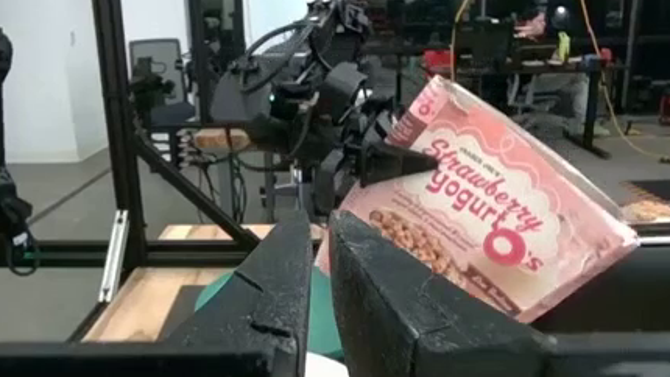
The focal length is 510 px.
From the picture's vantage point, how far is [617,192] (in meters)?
3.361

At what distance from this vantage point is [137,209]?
831mm

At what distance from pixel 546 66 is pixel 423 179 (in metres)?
3.781

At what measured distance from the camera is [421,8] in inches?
174.96

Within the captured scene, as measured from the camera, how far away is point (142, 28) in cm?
368.7

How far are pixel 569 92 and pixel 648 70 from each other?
2.996 ft

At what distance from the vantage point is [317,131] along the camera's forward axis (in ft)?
1.700

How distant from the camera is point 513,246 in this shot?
0.494 m

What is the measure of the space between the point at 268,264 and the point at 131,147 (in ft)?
2.599

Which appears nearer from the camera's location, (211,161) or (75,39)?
(211,161)

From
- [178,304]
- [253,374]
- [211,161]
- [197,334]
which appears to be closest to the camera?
[253,374]

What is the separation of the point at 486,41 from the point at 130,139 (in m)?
3.507

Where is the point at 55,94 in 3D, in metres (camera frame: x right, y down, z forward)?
(-2.326, -0.778, 3.945)

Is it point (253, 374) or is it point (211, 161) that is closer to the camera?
point (253, 374)

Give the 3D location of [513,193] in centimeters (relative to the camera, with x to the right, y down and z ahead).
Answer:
(16.3, 0.4, 49.3)

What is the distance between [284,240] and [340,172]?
0.398 m

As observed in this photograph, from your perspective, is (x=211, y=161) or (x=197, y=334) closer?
(x=197, y=334)

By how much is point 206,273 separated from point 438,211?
0.469 metres

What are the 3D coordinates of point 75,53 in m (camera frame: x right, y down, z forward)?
(-2.178, -1.127, 3.979)

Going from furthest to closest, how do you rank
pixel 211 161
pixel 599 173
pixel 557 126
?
pixel 557 126
pixel 599 173
pixel 211 161

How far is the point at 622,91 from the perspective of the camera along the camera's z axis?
4.727 meters

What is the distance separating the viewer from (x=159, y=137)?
6.414 ft

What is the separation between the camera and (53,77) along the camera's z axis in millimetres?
3906
